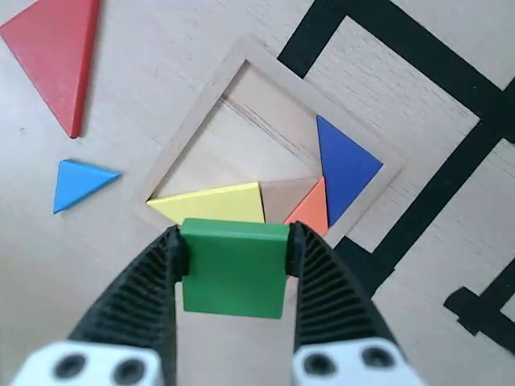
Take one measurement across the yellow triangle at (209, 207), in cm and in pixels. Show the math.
Real span ≈ 6.1 cm
Edges: (161, 213), (261, 202)
Span in the image = √((261 - 161)² + (213 - 202)²) = 101 px
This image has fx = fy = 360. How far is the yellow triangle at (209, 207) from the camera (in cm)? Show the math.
Depth = focal length × real span / span in the image = 360 × 6.1 / 101 = 21.7 cm
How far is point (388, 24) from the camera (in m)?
0.200
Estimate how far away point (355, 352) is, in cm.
7.6
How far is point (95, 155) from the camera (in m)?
0.217
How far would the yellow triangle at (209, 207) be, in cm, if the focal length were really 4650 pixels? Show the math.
Depth = focal length × real span / span in the image = 4650 × 6.1 / 101 = 280.8 cm
